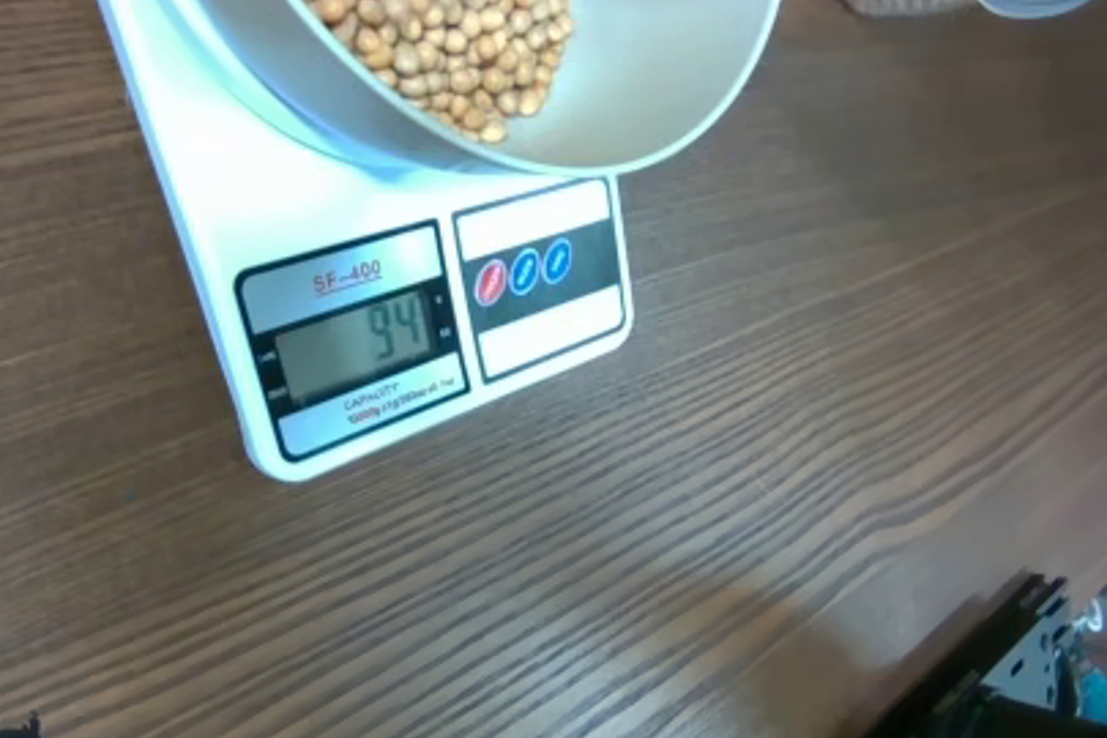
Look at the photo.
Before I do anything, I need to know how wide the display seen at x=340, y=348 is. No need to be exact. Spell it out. Two centimetres
